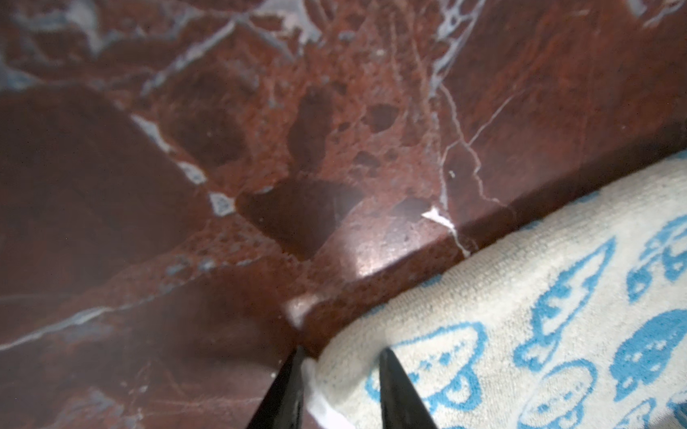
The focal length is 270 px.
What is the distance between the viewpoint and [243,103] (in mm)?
61

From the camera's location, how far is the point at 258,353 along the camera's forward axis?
0.298ft

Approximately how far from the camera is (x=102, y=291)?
70mm

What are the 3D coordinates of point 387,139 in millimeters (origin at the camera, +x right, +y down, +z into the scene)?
(12, -19, 73)

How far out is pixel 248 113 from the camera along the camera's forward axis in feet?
0.204

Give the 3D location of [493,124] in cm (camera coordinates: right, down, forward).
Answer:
(4.4, -2.5, 7.9)

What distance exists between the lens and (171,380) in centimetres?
8.6

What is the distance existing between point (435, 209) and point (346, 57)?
4.9 cm

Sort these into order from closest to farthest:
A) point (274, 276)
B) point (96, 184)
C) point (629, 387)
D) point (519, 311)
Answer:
point (96, 184) < point (274, 276) < point (519, 311) < point (629, 387)

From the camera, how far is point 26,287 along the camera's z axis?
65mm

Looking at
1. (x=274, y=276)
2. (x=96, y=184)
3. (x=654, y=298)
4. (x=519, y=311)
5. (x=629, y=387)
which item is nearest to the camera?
(x=96, y=184)

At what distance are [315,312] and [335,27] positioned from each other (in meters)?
0.076

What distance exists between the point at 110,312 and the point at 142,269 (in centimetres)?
1.5

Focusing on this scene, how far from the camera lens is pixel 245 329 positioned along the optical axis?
0.086 m

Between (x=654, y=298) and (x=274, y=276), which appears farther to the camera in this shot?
(x=654, y=298)

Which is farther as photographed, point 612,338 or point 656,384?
point 656,384

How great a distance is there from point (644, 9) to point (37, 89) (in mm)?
149

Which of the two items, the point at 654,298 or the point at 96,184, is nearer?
the point at 96,184

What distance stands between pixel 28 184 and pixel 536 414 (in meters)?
0.213

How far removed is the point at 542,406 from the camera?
14.0cm

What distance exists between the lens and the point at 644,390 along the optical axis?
0.165m

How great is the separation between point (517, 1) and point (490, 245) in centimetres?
6.8

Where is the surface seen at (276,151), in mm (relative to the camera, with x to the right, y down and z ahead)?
(-17, -14, 67)
